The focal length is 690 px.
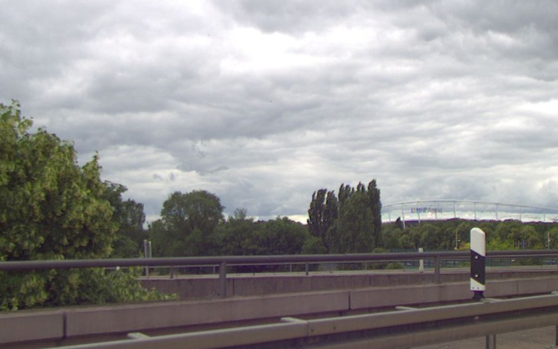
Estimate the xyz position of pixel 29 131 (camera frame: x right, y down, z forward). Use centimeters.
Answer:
(-336, -55, 926)

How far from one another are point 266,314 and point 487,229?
2127 millimetres

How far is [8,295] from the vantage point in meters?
7.65

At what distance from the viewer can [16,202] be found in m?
8.13

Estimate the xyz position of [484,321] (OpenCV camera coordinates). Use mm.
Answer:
(1827, 1269, 6194)

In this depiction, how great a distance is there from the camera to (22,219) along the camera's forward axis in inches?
333

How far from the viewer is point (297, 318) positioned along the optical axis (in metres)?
6.60

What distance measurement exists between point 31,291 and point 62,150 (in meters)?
1.89

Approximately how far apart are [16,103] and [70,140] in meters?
0.78

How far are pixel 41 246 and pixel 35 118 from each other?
158 cm

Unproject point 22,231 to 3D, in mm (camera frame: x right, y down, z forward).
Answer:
(-3025, 659, 8059)

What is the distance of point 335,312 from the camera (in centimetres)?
692

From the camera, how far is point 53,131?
30.1 ft

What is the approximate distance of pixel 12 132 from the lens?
30.7 feet

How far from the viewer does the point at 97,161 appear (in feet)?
28.7

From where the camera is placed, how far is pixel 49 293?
8.40m
